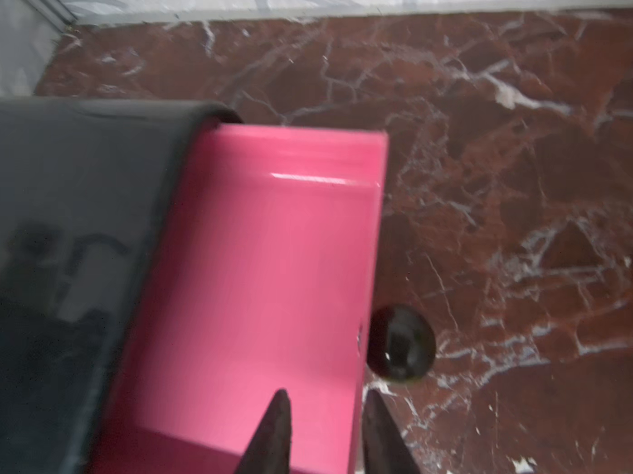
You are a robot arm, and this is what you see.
Say the depth of the pink drawer at (x=256, y=285). [millimeters] Format: JSON
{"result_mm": 166}

How far is it from the surface at (x=624, y=306) over to the pink drawer at (x=256, y=285)? [millimeters] Format: JSON
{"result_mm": 274}

I'd like the distance from the camera to the surface at (x=555, y=91). [millimeters] Format: JSON
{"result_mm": 281}

Which object, the surface at (x=146, y=281) or the surface at (x=497, y=276), has more distance to the camera? Format: JSON
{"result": "surface at (x=497, y=276)"}

Tell me the distance from the viewpoint to the surface at (x=521, y=450). [millimeters] Format: JSON
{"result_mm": 222}

What's the distance to the surface at (x=624, y=306) from the camera position? [millimeters] Format: JSON
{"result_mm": 227}

If I'm looking through this camera, how far away is the surface at (x=458, y=169)? [millimeters] Format: JSON
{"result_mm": 286}

How far does the camera sit from the surface at (x=562, y=202)? [millimeters] Format: JSON
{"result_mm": 256}

